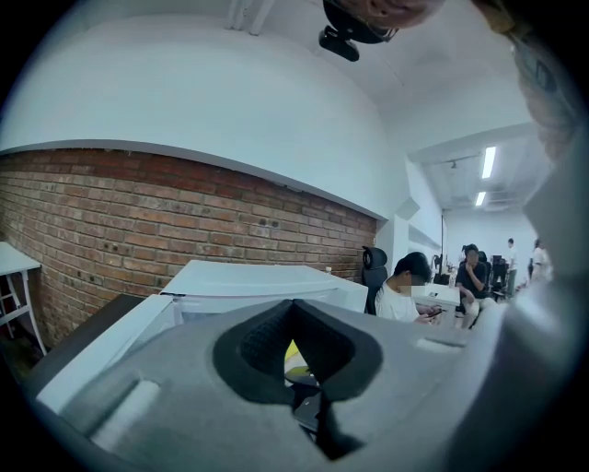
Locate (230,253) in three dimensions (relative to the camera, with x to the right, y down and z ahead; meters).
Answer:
(-0.309, 0.092, 0.645)

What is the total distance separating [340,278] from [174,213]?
2.401 ft

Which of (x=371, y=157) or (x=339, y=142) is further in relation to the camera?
(x=371, y=157)

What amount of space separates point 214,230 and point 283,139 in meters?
0.574

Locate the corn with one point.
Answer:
[292, 353]

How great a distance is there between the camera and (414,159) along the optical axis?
3.682 ft

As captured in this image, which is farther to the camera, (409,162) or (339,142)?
(409,162)

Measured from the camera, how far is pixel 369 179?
1.007m

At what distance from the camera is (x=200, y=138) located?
453 millimetres

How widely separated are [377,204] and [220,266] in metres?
1.200

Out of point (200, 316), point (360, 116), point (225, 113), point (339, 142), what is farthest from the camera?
point (360, 116)

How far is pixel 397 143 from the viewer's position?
115.5cm

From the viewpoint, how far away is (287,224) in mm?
798

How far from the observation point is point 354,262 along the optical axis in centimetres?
109.9

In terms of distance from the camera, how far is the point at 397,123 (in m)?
1.127

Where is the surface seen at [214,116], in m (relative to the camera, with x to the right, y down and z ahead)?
(-0.361, -0.541, 0.473)

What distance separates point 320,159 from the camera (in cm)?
75.7

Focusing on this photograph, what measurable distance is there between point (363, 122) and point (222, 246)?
5.195 ft
